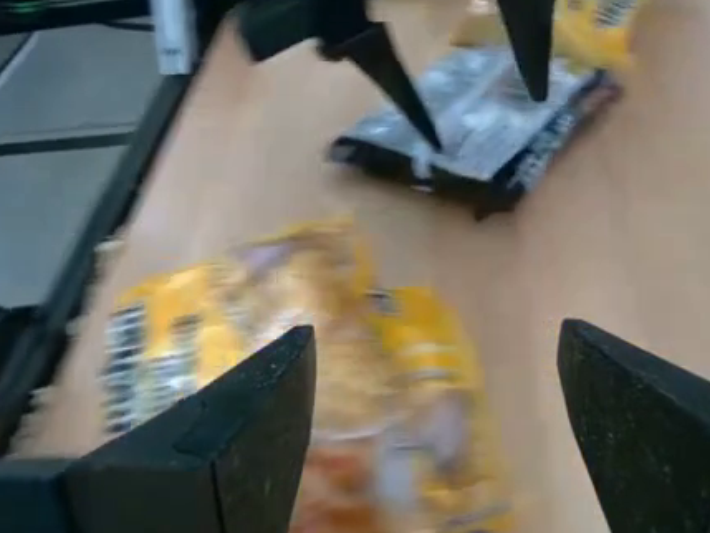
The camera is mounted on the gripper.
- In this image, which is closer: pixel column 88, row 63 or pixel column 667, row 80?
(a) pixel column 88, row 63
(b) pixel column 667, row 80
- (b) pixel column 667, row 80
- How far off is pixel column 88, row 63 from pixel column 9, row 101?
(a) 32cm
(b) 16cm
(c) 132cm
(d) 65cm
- (a) 32cm
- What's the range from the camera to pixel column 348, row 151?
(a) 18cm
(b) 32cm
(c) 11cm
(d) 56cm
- (b) 32cm
